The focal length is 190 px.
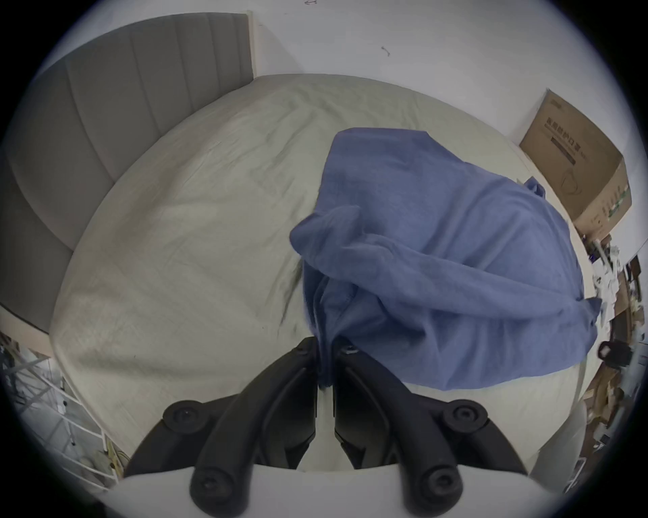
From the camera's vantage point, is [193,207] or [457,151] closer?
[193,207]

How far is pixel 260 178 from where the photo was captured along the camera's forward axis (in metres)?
0.189

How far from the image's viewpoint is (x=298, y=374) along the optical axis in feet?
0.231

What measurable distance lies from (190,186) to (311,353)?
8.84 inches

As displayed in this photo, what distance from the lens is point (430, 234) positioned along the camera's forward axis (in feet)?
0.544

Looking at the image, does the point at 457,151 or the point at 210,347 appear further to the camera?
the point at 457,151

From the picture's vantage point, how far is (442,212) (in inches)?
7.12

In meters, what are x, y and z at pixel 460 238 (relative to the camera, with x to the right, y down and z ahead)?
(0.140, -0.022, 0.165)

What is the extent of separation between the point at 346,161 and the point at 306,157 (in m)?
0.048

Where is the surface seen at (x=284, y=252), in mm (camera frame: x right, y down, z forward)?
(-31, -6, 148)

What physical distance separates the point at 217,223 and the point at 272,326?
0.353 feet

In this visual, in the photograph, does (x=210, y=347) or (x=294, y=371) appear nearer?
(x=294, y=371)

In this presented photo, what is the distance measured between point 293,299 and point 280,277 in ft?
0.065

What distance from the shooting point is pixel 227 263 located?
14.0 centimetres

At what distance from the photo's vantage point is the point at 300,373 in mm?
72

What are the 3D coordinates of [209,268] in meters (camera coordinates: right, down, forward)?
(-0.092, 0.007, 0.137)

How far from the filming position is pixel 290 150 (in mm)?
217

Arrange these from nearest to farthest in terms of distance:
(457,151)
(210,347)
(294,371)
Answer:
(294,371)
(210,347)
(457,151)

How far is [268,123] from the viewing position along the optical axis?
0.261 metres

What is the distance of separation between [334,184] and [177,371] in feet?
0.716

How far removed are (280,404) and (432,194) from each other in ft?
0.773

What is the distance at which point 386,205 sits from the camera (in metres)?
0.178

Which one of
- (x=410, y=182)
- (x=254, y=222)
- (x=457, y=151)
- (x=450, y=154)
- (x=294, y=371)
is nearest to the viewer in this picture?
(x=294, y=371)
